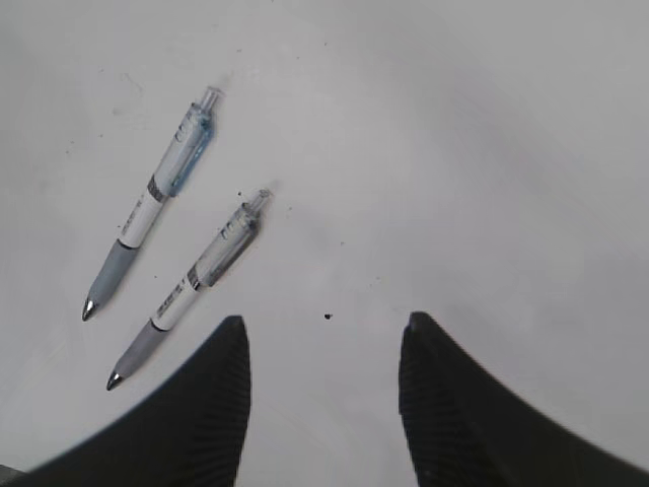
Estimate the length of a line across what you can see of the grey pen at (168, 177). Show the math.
Actual size: about 14.6 cm
Edges: (93, 314), (218, 89)
Apparent size = sqrt((218 - 93)^2 + (314 - 89)^2) = 257 px
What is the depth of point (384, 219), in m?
0.238
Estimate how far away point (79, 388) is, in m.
0.299
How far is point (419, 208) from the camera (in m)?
0.233
